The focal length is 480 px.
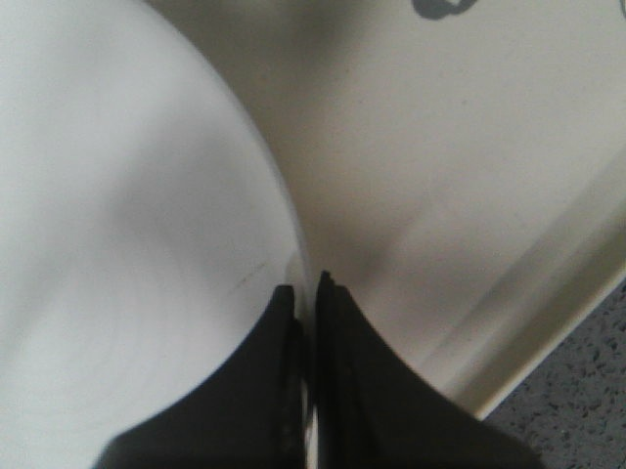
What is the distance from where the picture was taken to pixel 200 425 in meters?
0.062

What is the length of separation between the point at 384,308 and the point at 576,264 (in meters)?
0.056

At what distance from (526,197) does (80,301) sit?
13.6 cm

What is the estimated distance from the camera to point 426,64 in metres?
0.130

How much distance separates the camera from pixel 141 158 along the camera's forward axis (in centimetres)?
13.6

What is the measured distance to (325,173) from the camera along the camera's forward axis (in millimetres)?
137

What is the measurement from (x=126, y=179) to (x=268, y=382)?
8.6cm

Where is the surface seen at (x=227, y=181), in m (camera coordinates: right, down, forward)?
(-0.024, -0.009, 0.134)

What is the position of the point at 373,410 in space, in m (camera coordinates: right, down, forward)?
(0.008, 0.028, 0.068)

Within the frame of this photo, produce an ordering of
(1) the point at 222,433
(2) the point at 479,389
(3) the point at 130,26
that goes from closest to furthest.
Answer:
(1) the point at 222,433 → (3) the point at 130,26 → (2) the point at 479,389

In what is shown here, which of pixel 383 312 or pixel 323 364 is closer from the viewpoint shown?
pixel 323 364

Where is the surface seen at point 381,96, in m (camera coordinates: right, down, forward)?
(0.019, -0.032, 0.132)

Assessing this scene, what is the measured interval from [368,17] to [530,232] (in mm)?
75

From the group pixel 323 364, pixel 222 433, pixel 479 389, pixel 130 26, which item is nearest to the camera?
pixel 222 433

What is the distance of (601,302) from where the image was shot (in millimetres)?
143

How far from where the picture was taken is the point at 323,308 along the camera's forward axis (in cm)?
10.9

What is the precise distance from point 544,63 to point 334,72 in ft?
0.185

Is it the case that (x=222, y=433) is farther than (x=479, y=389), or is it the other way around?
(x=479, y=389)

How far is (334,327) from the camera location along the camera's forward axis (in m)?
0.098

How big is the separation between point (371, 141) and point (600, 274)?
77 mm

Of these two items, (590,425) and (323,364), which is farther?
(590,425)

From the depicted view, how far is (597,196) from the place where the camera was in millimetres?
136

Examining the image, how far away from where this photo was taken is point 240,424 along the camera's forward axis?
0.062m
